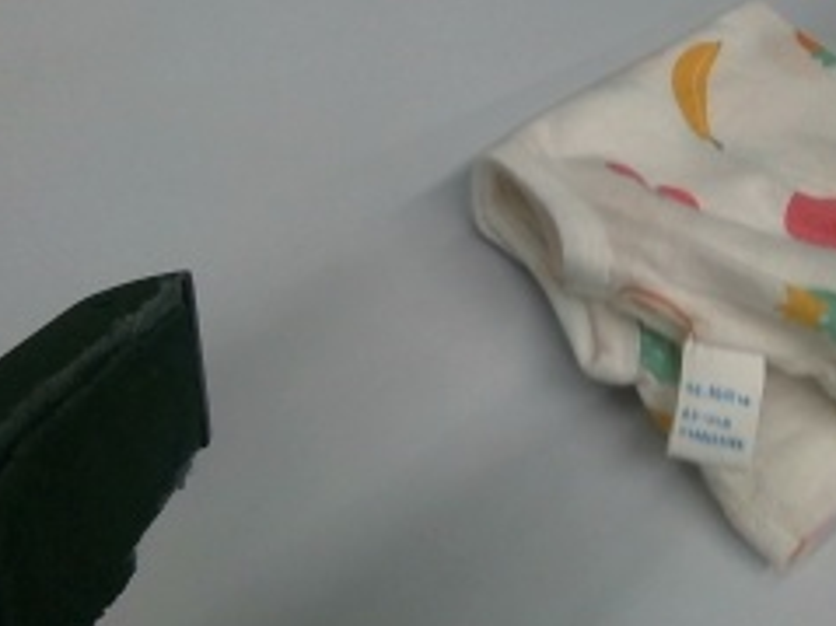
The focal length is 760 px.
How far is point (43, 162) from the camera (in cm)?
21.1
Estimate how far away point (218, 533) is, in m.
0.164
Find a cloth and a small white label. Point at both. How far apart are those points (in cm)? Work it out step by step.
Cloth: at (638, 201), depth ≈ 19.9 cm
Small white label: at (722, 389), depth ≈ 18.3 cm
Difference across the image ≈ 5.0 cm
Depth difference = 19.9 − 18.3 = 1.6 cm
Straight-line distance = √(difference across the image² + depth difference²) = √(5.0² + 1.6²) = 5.2 cm
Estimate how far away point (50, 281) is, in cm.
19.1
